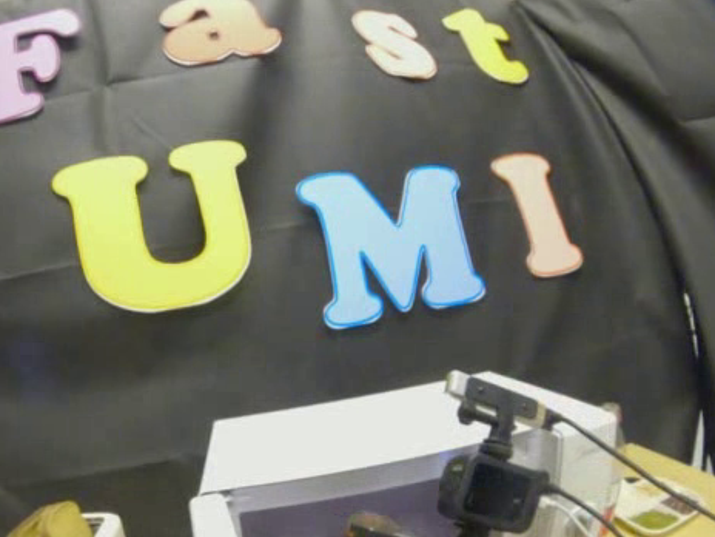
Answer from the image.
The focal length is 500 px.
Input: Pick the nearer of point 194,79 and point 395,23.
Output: Point 194,79, it seems.
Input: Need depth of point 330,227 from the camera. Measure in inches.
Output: That's 37.1 inches.
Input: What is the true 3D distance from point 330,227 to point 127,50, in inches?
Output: Roughly 24.8 inches in a straight line.
